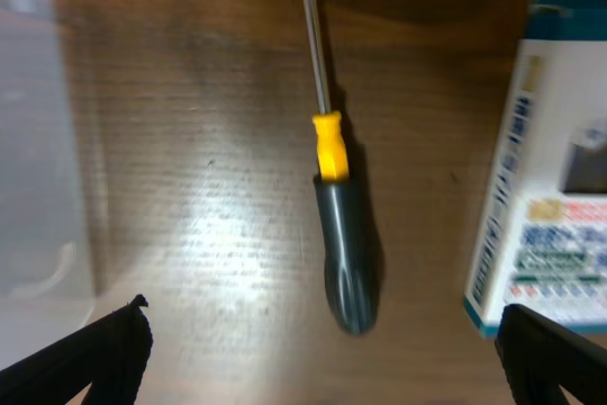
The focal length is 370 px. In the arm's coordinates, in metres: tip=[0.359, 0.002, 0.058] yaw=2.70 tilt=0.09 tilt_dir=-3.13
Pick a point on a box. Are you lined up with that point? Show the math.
Box: pixel (577, 251)
Going straight down, the gripper lands at: (308, 219)
Offset right in the picture ≈ 0.106 m
Offset up in the picture ≈ -0.005 m
Picture right, in the arm's axes = (cos(yaw), sin(yaw)) = (cos(2.70), sin(2.70)) = (-0.904, 0.427)
Picture up, in the arm's axes = (-sin(yaw), cos(yaw)) = (-0.427, -0.904)
Move = offset right · picture right + offset up · picture up = 0.106 · (-0.904, 0.427) + (-0.005) · (-0.427, -0.904) = (-0.094, 0.050) m
Goal = tip + move = (0.359, 0.002) + (-0.094, 0.050) = (0.265, 0.052) m
Distance to move = √((-0.094)² + 0.050²) = 0.106 m
Lined up (within 0.02 m)? 0.106 ≥ 0.02, so no
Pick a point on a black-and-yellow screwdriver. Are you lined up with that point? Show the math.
Black-and-yellow screwdriver: pixel (350, 275)
Going straight down, the gripper lands at: (308, 219)
Offset right in the picture ≈ 0.017 m
Offset up in the picture ≈ -0.021 m
Picture right, in the arm's axes = (cos(yaw), sin(yaw)) = (cos(2.70), sin(2.70)) = (-0.904, 0.427)
Picture up, in the arm's axes = (-sin(yaw), cos(yaw)) = (-0.427, -0.904)
Move = offset right · picture right + offset up · picture up = 0.017 · (-0.904, 0.427) + (-0.021) · (-0.427, -0.904) = (-0.006, 0.026) m
Goal = tip + move = (0.359, 0.002) + (-0.006, 0.026) = (0.353, 0.028) m
Distance to move = √((-0.006)² + 0.026²) = 0.027 m
Lined up (within 0.02 m)? 0.027 ≥ 0.02, so no
